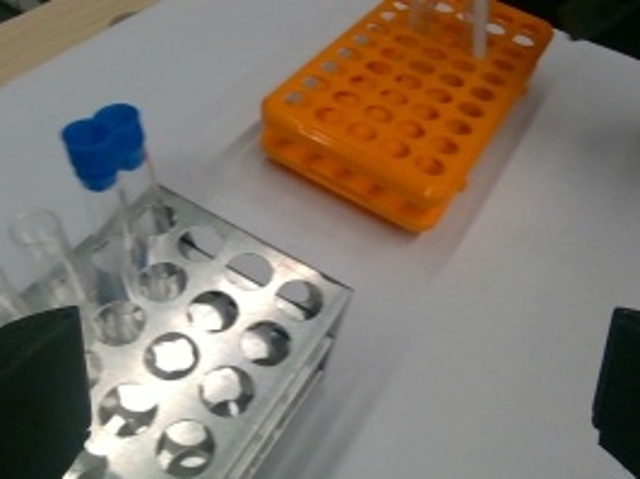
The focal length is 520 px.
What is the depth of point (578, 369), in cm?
28.6
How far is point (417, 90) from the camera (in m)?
0.335
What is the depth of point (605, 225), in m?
0.354
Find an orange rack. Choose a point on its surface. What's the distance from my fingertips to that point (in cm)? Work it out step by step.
Where the fingertips would meet: at (338, 323), depth ≈ 11.4 cm
Orange rack: at (383, 116), depth ≈ 32.4 cm
Forward = object depth − fingertip depth = 32.4 − 11.4 = 21.0 cm
Right of the fingertips ≈ 4.6 cm
Down from the fingertips ≈ -11.5 cm
Total distance = √(forward² + right² + down²) = √(21.0² + 4.6² + (-11.5)²) = 24.4 cm
